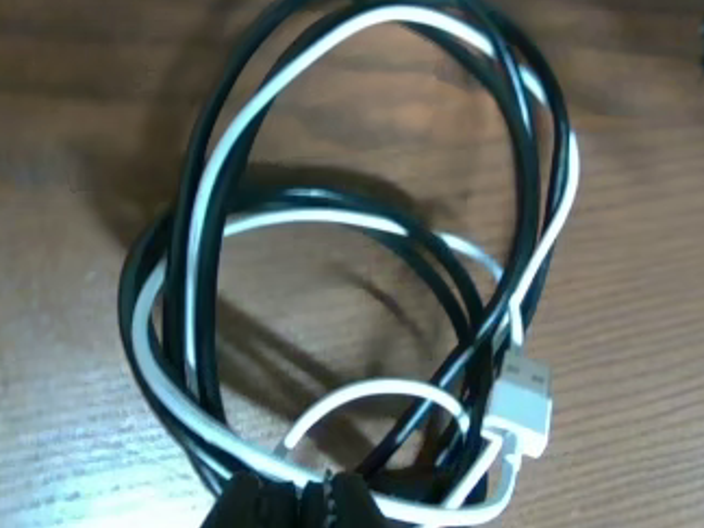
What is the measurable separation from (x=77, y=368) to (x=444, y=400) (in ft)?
0.304

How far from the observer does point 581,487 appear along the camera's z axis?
0.235 meters

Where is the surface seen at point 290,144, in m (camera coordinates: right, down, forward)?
(-0.017, -0.032, 0.191)

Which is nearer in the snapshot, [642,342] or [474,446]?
[474,446]

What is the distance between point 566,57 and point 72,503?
19.1 cm

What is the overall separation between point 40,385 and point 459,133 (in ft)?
0.442

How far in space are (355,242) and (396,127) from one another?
0.035 metres

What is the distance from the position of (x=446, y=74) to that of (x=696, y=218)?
0.340ft

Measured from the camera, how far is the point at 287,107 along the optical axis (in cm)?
19.0

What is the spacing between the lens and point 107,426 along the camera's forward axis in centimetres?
17.8

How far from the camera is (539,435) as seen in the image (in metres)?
0.155

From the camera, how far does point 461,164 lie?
0.693ft

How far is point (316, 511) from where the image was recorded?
82 mm

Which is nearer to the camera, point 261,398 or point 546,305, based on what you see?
point 261,398

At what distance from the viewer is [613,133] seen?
0.231 metres

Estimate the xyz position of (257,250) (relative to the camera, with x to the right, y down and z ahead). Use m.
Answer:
(-0.026, -0.004, 0.190)

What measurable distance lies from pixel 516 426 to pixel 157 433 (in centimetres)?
9.1

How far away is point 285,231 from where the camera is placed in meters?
0.192

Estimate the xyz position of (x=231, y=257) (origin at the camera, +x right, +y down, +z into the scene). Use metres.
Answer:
(-0.032, -0.002, 0.187)

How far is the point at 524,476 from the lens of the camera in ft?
0.741

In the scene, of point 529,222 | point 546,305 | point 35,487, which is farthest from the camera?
point 546,305

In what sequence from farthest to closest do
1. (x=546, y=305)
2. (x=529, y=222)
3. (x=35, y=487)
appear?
(x=546, y=305)
(x=529, y=222)
(x=35, y=487)

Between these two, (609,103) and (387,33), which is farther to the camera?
(609,103)
